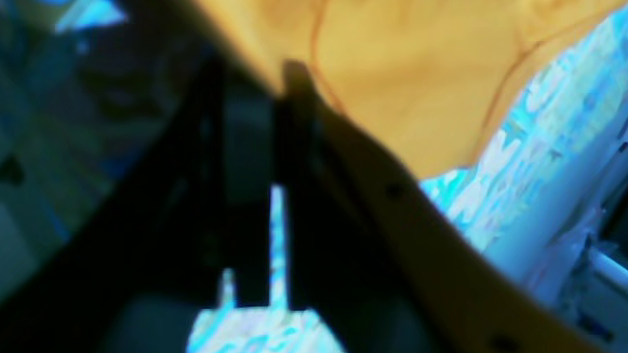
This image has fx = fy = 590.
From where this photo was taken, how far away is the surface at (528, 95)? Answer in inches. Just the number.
13.9

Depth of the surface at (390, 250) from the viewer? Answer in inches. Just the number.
2.9

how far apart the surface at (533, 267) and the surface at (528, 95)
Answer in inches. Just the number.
21.7

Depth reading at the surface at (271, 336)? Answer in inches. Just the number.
10.3

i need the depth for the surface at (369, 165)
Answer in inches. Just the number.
3.5

